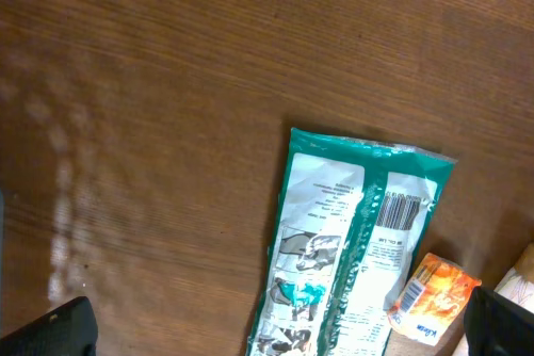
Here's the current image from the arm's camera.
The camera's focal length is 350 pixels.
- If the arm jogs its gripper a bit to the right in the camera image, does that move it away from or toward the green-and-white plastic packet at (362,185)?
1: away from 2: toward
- 2
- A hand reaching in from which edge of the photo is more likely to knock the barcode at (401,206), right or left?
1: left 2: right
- 2
